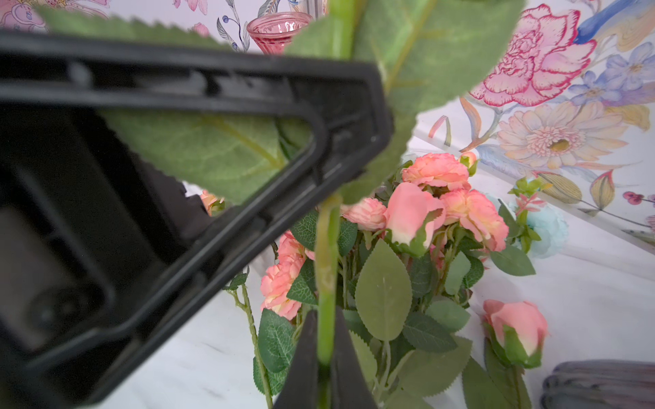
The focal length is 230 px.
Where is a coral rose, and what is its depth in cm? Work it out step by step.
Pixel: (469, 208)
Edges: (468, 229), (486, 197)
Size in the image = √((486 − 468)² + (229 − 197)²) = 37 px
Physical size ≈ 3.6 cm
Distance = focal length × physical size ÷ size in the image = 230 × 3.6 ÷ 37 = 22.4 cm
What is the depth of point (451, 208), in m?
0.246
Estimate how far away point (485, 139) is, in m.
0.424
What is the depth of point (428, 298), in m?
0.222
